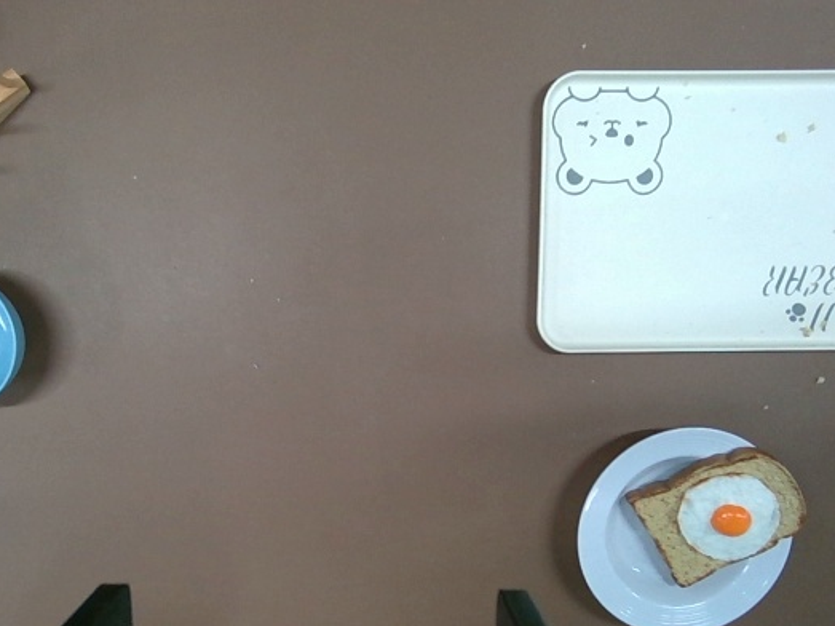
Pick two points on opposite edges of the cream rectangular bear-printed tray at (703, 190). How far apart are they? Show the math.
Actual size ≈ 26.8 cm
Opposite edges: (698, 73), (700, 351)
Size in pixels = √((700 − 698)² + (351 − 73)²) = 278 px
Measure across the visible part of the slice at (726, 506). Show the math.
Actual size ≈ 14.1 cm
Opposite edges: (654, 540), (792, 477)
Size in pixels = √((792 − 654)² + (540 − 477)²) = 152 px
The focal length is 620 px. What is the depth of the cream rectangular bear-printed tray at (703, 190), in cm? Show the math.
Distance from the camera = focal length × actual size ÷ size in pixels = 620 × 26.8 ÷ 278 = 59.8 cm
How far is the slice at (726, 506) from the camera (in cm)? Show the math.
Distance from the camera = focal length × actual size ÷ size in pixels = 620 × 14.1 ÷ 152 = 57.5 cm
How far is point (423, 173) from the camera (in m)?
0.600
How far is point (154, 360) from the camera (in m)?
0.620
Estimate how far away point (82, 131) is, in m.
0.589
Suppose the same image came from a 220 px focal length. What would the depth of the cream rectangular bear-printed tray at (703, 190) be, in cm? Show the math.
Distance from the camera = focal length × actual size ÷ size in pixels = 220 × 26.8 ÷ 278 = 21.2 cm
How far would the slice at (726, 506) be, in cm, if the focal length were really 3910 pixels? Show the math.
Distance from the camera = focal length × actual size ÷ size in pixels = 3910 × 14.1 ÷ 152 = 362.7 cm
